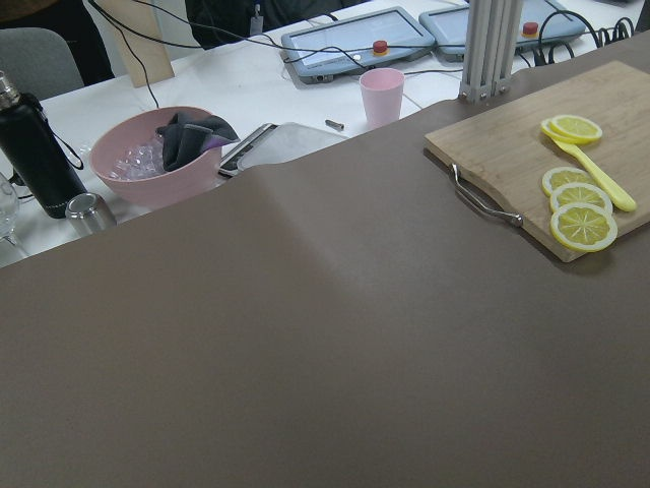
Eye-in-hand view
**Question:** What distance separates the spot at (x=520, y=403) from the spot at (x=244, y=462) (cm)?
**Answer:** about 21.8 centimetres

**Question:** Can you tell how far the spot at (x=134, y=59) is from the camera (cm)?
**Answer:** about 100.5 centimetres

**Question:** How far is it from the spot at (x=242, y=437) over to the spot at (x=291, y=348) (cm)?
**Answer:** about 8.6 centimetres

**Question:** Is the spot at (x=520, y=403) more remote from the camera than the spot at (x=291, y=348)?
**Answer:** no

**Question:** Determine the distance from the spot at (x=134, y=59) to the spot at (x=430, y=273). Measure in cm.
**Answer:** about 85.7 centimetres

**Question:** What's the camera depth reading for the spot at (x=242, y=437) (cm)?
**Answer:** about 37.3 centimetres

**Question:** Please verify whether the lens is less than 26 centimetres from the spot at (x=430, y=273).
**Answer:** no

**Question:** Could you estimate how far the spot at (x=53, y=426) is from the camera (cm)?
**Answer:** about 39.8 centimetres

